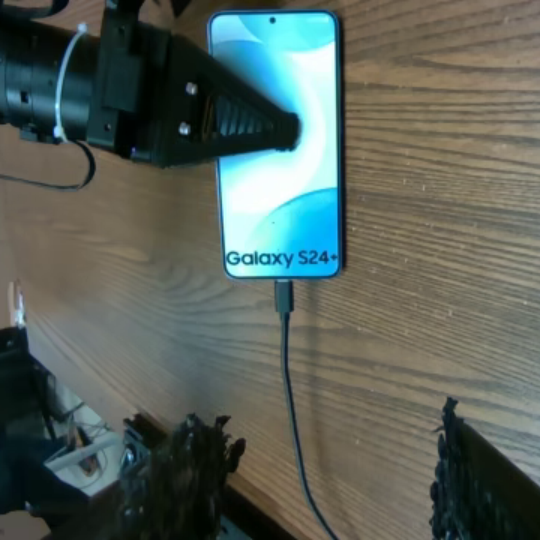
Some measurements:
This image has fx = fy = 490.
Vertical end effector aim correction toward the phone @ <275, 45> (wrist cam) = Up
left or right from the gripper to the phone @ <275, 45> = Left
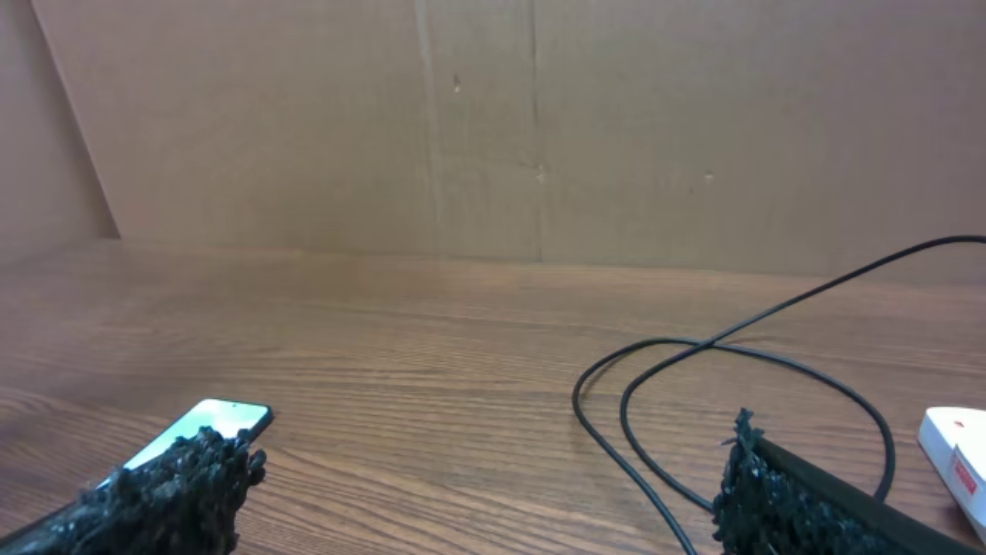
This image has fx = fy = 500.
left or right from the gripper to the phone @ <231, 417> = Left
